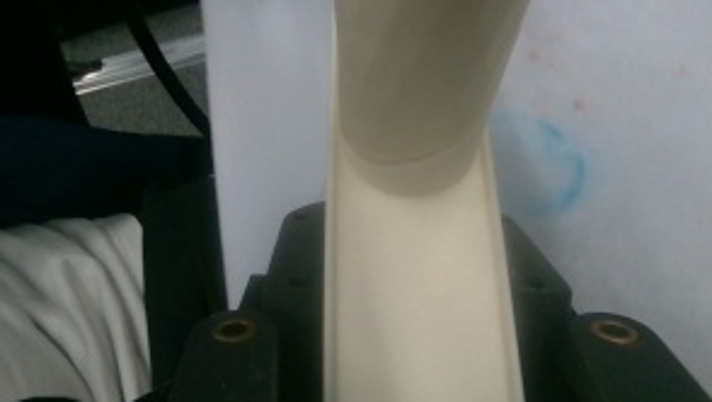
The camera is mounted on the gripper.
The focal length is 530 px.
The point at <119, 61> lies at roughly 119.4 cm from the camera.
The point at <175, 274> lies at roughly 23.6 cm from the camera.
The point at <374, 151> lies at roughly 9.2 cm from the camera.
The point at <420, 76> lies at roughly 7.5 cm from the camera.
The point at <536, 214> lies at roughly 17.5 cm from the camera.
The point at <330, 347> lies at roughly 7.4 cm from the camera.
